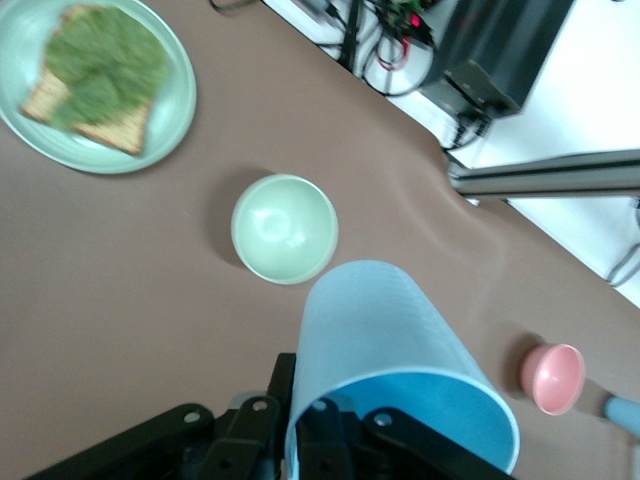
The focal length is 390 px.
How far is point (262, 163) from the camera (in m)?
0.52
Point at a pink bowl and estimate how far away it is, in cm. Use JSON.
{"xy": [552, 370], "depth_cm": 74.8}
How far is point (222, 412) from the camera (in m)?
0.53
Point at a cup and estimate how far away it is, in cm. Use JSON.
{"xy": [376, 345], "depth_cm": 11.3}
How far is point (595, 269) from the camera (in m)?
0.80
